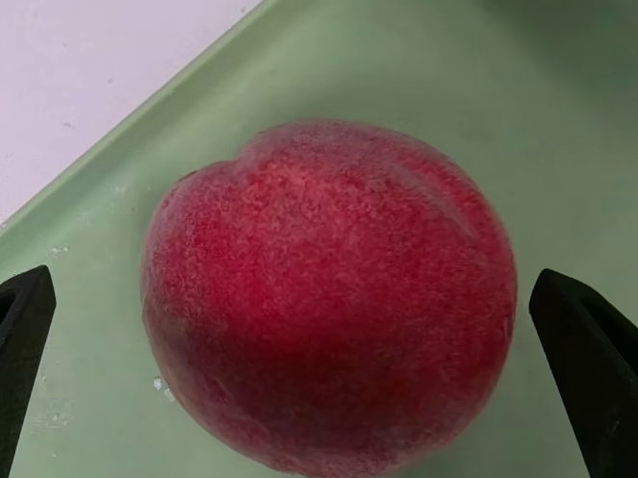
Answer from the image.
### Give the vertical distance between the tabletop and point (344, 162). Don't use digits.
Seven centimetres

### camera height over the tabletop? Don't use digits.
Sixteen centimetres

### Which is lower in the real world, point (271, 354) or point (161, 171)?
Point (161, 171)

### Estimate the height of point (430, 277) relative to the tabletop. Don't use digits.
Seven centimetres

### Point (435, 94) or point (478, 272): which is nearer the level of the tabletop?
Point (435, 94)

